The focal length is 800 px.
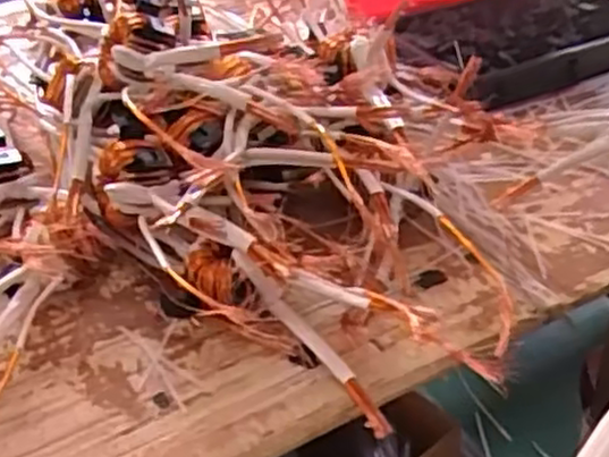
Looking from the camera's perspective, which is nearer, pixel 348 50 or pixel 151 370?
pixel 151 370

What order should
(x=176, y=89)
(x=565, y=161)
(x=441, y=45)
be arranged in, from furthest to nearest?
(x=441, y=45)
(x=565, y=161)
(x=176, y=89)

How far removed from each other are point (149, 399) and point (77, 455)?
77mm

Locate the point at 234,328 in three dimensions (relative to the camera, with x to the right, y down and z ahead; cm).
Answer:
(-6.7, 9.5, 76.7)

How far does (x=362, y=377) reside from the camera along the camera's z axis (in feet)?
2.331

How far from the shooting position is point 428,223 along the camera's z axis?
878 mm

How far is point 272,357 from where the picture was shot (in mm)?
735

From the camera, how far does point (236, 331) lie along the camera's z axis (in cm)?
76.4

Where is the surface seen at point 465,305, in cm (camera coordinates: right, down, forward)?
(15.6, 7.4, 77.6)

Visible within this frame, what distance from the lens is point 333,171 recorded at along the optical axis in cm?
79.4

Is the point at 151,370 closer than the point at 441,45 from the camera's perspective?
Yes

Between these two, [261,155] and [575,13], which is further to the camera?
[575,13]

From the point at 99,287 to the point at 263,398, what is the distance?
244 mm

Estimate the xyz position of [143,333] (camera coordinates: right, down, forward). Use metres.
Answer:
(-0.155, 0.101, 0.773)

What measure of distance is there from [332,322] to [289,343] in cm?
4.8

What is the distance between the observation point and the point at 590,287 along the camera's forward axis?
789 mm

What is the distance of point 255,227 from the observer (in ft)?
2.454

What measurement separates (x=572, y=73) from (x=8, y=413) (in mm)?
879

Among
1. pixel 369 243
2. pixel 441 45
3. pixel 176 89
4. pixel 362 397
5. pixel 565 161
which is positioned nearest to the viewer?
pixel 362 397

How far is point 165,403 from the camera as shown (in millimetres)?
705

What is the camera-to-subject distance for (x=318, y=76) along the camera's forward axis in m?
0.848

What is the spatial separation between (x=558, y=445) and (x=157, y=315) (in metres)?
0.936

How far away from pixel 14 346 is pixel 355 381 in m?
0.330
